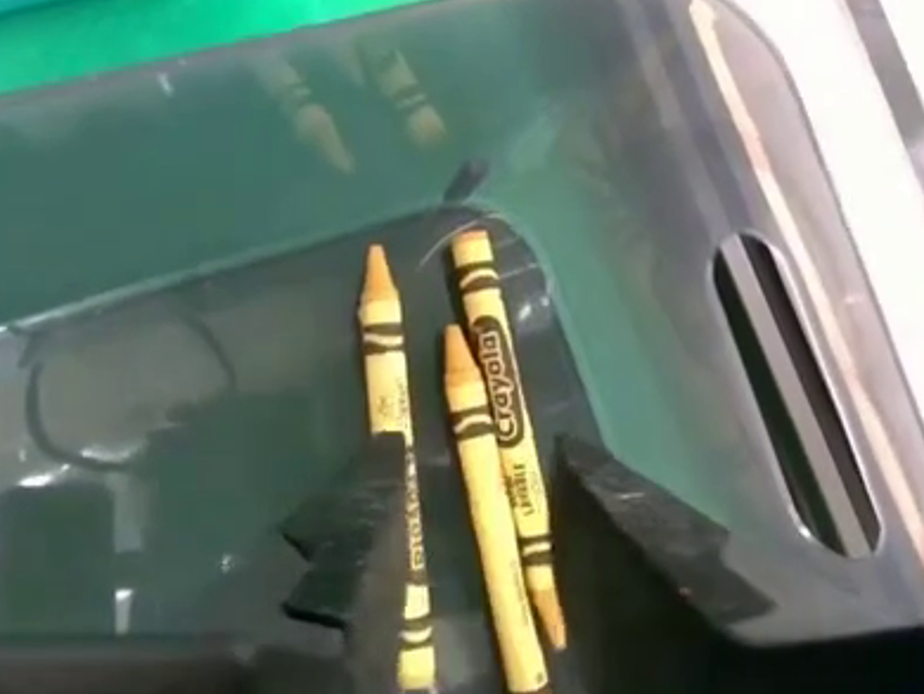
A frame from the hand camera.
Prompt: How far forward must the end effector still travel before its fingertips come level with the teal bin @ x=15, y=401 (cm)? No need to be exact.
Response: ~4 cm

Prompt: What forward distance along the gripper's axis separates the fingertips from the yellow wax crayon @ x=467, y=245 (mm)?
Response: ~73 mm

